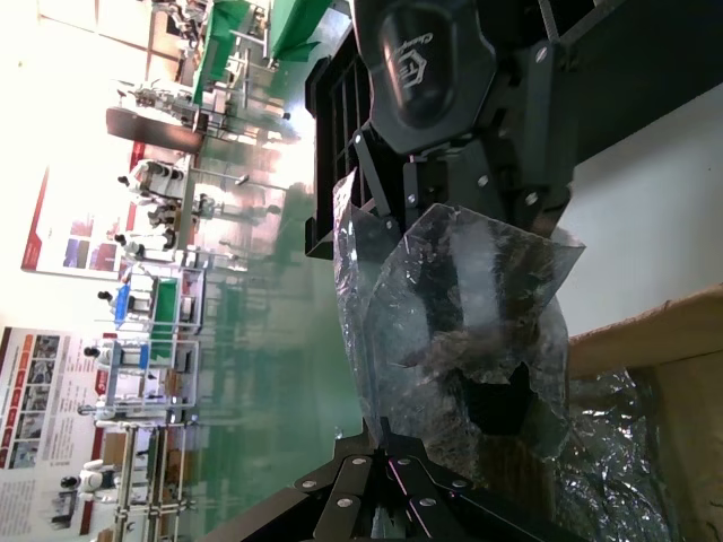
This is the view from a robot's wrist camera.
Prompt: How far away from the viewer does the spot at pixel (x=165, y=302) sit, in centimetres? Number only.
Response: 575.1

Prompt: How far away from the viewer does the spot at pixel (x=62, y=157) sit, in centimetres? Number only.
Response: 599.0

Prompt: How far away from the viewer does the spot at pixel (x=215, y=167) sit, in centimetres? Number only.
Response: 632.7

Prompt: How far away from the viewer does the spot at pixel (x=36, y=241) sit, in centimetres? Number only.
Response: 584.1

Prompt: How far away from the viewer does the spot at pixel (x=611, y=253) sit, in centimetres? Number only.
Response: 41.1

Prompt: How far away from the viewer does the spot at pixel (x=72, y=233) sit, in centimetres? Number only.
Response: 598.4

